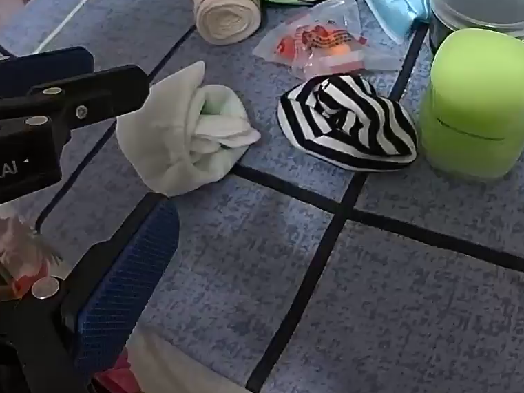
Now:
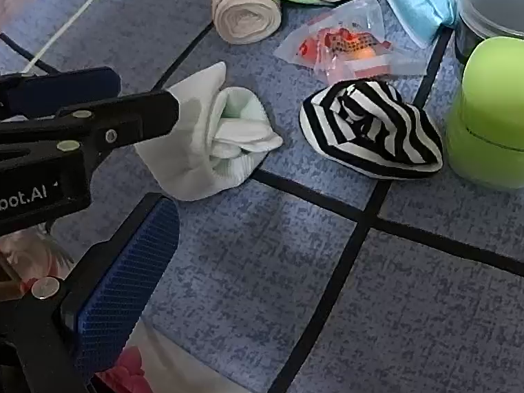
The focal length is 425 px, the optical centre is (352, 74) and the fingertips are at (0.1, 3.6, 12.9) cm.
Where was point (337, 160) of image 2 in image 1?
[314, 153]
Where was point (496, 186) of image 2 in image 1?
[470, 176]
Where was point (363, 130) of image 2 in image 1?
[338, 123]
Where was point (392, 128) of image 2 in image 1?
[365, 120]
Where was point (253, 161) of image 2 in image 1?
[233, 156]
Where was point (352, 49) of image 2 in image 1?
[327, 45]
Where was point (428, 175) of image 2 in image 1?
[403, 167]
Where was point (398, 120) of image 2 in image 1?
[371, 113]
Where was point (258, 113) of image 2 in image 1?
[237, 110]
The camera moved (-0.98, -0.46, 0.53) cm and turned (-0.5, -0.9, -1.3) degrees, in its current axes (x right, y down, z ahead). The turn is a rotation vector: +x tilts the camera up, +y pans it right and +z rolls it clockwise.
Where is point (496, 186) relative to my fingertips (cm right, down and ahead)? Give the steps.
Same point in image 1: (470, 176)
Lens distortion: too large to triangulate
Estimated depth: about 18.8 cm
Right of the camera: about 6.8 cm
Down from the camera: about 5.3 cm
Offset = (right, down, depth) - fingertips = (6.8, 5.3, 18.8) - (0.1, 3.6, 12.9) = (6.7, 1.7, 5.9) cm
Between the fingers? no
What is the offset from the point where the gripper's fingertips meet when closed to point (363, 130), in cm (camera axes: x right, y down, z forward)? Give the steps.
Same point in image 1: (338, 123)
Lens distortion: small
Without the rotation = (338, 123) rotated by (0.5, 0.9, 1.3) degrees = (344, 119)
Disparity in x = 344 - 363 = -19 px
Pixels from centre = 344 - 352 = -8 px
Depth = (focal length * move right - pixels from centre * move ahead) / disparity = (425 * (-0.98) - (-8) * 0.53) / (-19) = (-416.5 - (-4.24)) / (-19) = -412.26 / (-19) = 21.7 cm
Right of the camera = (x - centre x) * depth / focal length = (363 - 352) * 21.7 / 425 = 0.6 cm
Down from the camera = (y - centre y) * depth / focal length = (130 - 74) * 21.7 / 425 = 2.9 cm
Offset = (right, down, depth) - fingertips = (0.6, 2.9, 21.7) - (0.1, 3.6, 12.9) = (0.5, -0.7, 8.8) cm
Between the fingers? no
